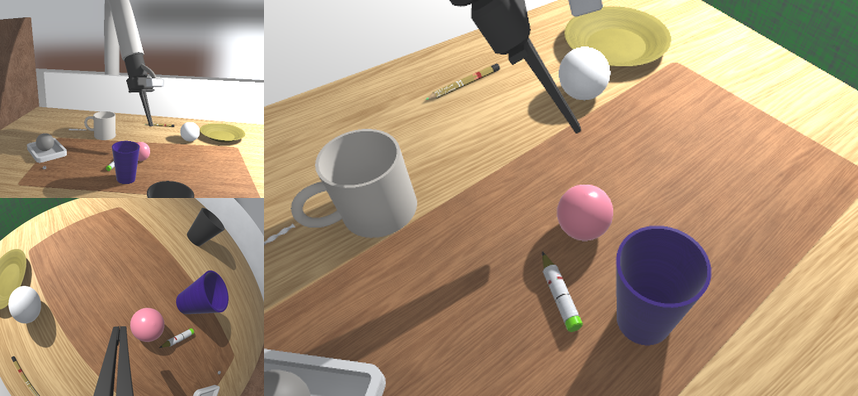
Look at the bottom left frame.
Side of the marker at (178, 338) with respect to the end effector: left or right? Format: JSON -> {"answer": "right"}
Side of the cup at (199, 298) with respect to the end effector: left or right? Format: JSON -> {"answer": "right"}
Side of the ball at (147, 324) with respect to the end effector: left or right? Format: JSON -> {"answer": "right"}
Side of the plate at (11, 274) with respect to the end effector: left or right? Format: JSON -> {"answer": "left"}
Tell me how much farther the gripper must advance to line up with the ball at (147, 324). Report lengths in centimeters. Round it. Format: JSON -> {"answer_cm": 4}
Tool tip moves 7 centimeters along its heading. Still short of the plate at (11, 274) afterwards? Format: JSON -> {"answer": true}
